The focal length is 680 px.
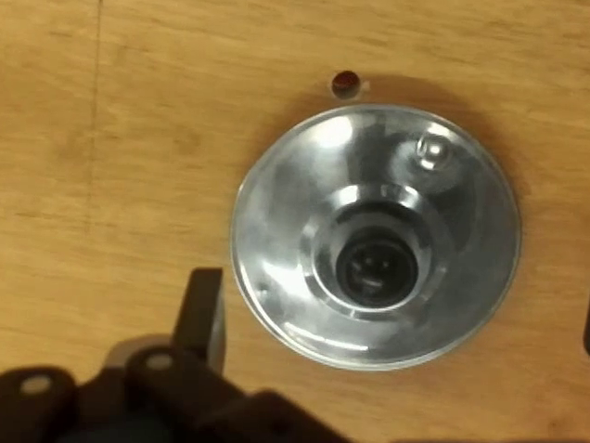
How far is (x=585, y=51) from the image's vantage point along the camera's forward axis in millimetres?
213

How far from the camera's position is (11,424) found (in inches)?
3.80

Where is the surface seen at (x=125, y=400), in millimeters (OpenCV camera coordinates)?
(-27, 29, 110)

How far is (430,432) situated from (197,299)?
0.522ft

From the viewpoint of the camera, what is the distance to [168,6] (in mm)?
216

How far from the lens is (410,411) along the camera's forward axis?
261 millimetres

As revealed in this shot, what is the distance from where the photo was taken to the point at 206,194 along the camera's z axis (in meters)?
0.236

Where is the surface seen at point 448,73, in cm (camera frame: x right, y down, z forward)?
(4.9, -4.7, 21.8)

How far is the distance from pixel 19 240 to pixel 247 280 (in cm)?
8.4

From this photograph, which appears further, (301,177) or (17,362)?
(17,362)

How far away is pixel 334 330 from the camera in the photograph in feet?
0.795

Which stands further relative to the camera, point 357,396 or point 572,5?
point 357,396

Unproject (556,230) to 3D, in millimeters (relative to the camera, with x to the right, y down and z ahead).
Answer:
(89, 3, 233)

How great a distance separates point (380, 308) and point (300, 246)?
0.036m

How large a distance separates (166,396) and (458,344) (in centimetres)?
16.2

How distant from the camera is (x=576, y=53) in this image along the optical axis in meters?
0.213

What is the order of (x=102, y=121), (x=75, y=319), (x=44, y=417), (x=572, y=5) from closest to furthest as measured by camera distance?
(x=44, y=417), (x=572, y=5), (x=102, y=121), (x=75, y=319)

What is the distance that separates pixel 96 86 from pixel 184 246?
0.062 meters

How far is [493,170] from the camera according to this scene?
0.222 m

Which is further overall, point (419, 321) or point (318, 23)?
point (419, 321)

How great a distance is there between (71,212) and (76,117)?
0.112 feet

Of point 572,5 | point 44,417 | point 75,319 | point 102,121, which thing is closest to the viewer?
point 44,417

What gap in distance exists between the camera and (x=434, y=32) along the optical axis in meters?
0.213
